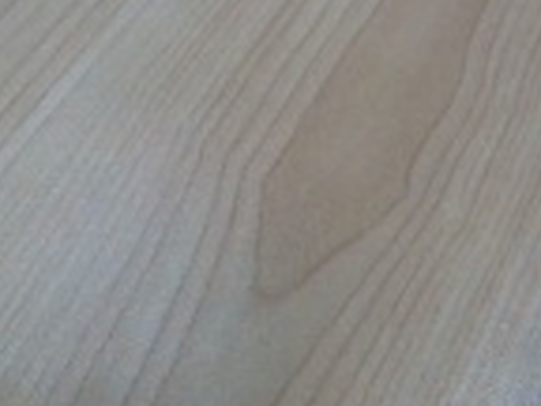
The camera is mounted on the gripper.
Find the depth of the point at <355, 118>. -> Close to 156 millimetres.
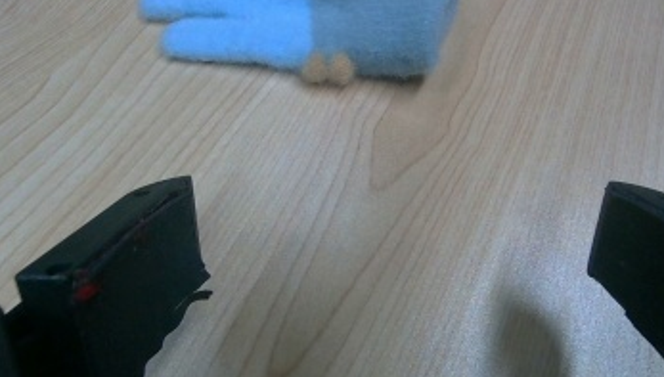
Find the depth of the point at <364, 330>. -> Close to 106 millimetres.
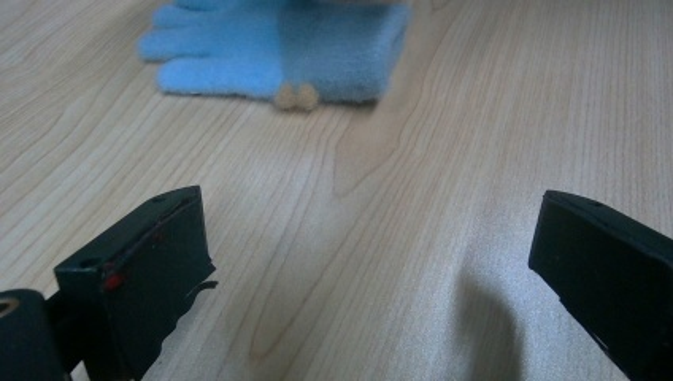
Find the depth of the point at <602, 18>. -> Close to 180 millimetres.
